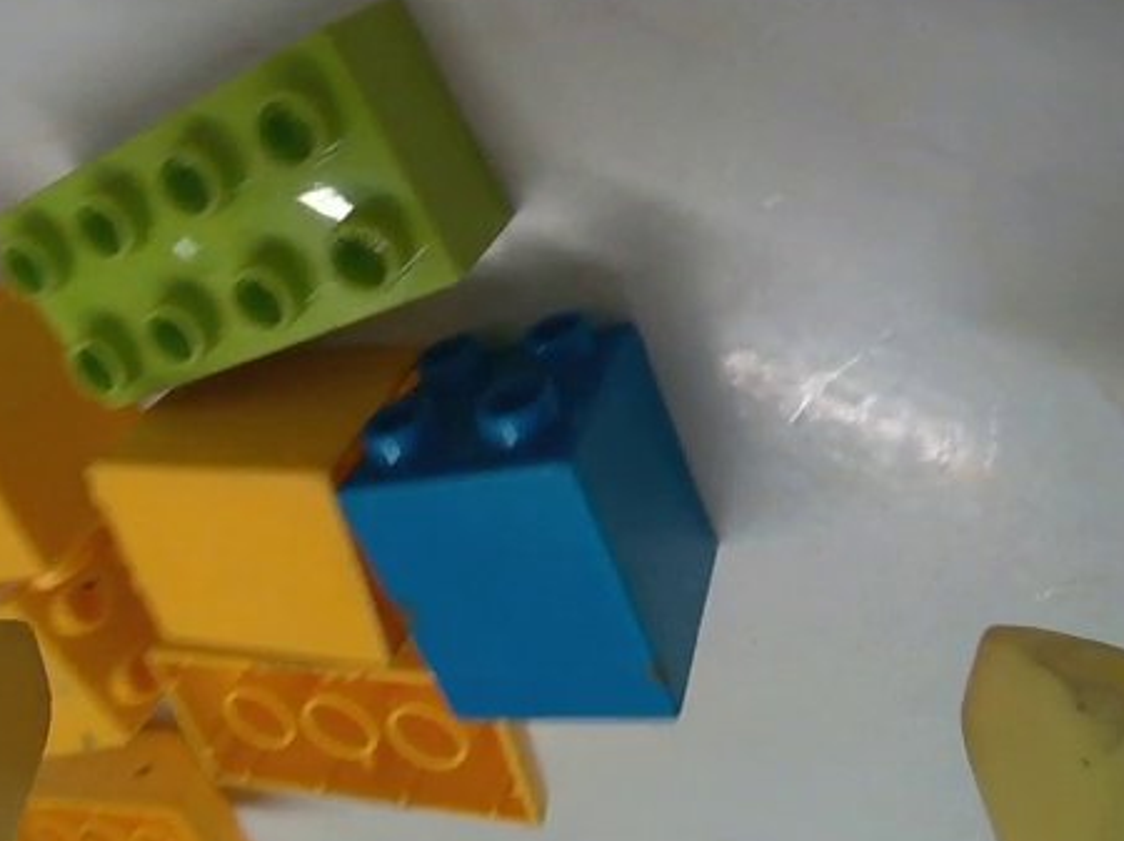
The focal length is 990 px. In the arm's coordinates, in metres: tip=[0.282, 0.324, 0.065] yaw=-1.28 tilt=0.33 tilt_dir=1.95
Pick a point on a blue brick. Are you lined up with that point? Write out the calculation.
Blue brick: at (535, 522)
Spot straight below the gripper: (557, 552)
Offset right in the picture ≈ -0.003 m
Offset up in the picture ≈ 0.004 m
Picture right, in the arm's axes = (cos(yaw), sin(yaw)) = (cos(-1.28), sin(-1.28)) = (0.287, -0.958)
Picture up, in the arm's axes = (-sin(yaw), cos(yaw)) = (0.958, 0.287)
Move = offset right · picture right + offset up · picture up = -0.003 · (0.287, -0.958) + 0.004 · (0.958, 0.287) = (0.003, 0.004) m
Target = tip + move = (0.282, 0.324) + (0.003, 0.004) = (0.285, 0.328) m
Distance to move = √(0.003² + 0.004²) = 0.005 m
Lined up (within 0.02 m)? 0.005 < 0.02, so yes
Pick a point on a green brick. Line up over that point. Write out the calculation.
Green brick: at (251, 210)
Spot straight below the gripper: (557, 552)
Offset right in the picture ≈ -0.042 m
Offset up in the picture ≈ 0.031 m
Picture right, in the arm's axes = (cos(yaw), sin(yaw)) = (cos(-1.28), sin(-1.28)) = (0.287, -0.958)
Picture up, in the arm's axes = (-sin(yaw), cos(yaw)) = (0.958, 0.287)
Move = offset right · picture right + offset up · picture up = -0.042 · (0.287, -0.958) + 0.031 · (0.958, 0.287) = (0.018, 0.049) m
Target = tip + move = (0.282, 0.324) + (0.018, 0.049) = (0.300, 0.373) m
Distance to move = √(0.018² + 0.049²) = 0.052 m
Lined up to begin with (within 0.02 m)? 0.052 ≥ 0.02, so no
